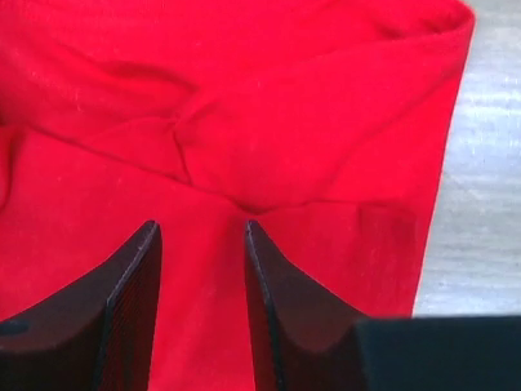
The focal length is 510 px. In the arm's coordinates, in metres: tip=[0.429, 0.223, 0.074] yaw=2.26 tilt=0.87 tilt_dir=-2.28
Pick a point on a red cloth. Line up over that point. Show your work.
Red cloth: pixel (275, 87)
Going straight down, the gripper lands at: (229, 214)
Gap right in the image ≈ 0.018 m
Gap up in the image ≈ 0.049 m
Image right, in the arm's axes = (cos(yaw), sin(yaw)) = (cos(2.26), sin(2.26)) = (-0.636, 0.772)
Image up, in the arm's axes = (-sin(yaw), cos(yaw)) = (-0.772, -0.636)
Move = gap right × image right + gap up × image up = 0.018 × (-0.636, 0.772) + 0.049 × (-0.772, -0.636) = (-0.049, -0.017) m
New position = tip + move = (0.429, 0.223) + (-0.049, -0.017) = (0.380, 0.206) m
Length of the move = √((-0.049)² + (-0.017)²) = 0.052 m
Lined up before the move (within 0.02 m)? 0.052 ≥ 0.02, so no
